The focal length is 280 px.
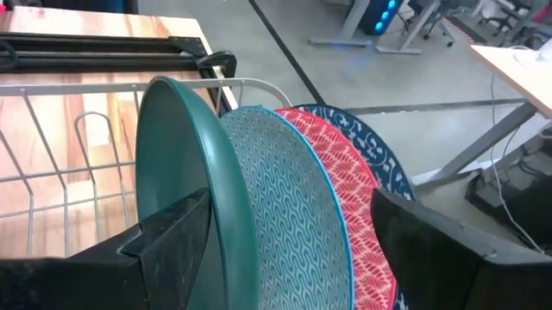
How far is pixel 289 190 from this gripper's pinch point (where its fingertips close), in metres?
0.08

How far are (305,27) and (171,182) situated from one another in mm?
2706

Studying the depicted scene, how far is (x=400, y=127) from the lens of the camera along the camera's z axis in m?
2.00

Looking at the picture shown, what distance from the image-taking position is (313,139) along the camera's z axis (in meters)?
0.20

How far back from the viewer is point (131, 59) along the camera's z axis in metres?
0.45

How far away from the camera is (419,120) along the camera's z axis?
6.946 feet

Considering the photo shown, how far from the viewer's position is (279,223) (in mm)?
200

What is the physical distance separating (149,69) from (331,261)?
0.44m

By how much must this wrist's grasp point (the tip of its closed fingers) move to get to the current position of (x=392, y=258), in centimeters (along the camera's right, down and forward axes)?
(2.8, 1.6, -1.7)

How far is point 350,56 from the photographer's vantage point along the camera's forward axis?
8.135ft

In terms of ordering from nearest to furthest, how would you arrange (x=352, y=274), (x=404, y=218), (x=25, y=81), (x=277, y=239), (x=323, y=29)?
(x=404, y=218), (x=352, y=274), (x=277, y=239), (x=25, y=81), (x=323, y=29)

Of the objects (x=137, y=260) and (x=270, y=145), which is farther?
(x=270, y=145)

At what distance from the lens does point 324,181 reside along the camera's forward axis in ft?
0.50

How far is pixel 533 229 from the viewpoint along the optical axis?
157.2cm

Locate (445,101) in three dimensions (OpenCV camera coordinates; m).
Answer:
(1.502, -0.463, 2.452)

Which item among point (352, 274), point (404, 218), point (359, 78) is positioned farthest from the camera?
point (359, 78)

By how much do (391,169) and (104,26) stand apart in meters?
0.57

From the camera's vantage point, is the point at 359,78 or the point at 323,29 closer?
the point at 359,78

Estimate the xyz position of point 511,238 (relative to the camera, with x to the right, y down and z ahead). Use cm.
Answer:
(135.5, 48.5, 159.2)

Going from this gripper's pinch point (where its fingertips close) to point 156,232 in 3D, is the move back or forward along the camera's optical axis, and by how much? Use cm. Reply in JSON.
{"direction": "back", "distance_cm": 4.1}

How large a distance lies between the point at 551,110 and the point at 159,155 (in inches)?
55.39

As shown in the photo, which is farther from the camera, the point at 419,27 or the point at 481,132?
the point at 419,27

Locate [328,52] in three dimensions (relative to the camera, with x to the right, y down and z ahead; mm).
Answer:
(460, -878, 2419)

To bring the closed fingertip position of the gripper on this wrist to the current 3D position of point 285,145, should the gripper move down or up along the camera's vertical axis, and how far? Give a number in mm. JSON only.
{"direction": "up", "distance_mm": 24}

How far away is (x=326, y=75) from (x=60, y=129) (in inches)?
79.07

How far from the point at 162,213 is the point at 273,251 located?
13.9 cm

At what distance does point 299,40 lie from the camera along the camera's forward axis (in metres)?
2.41
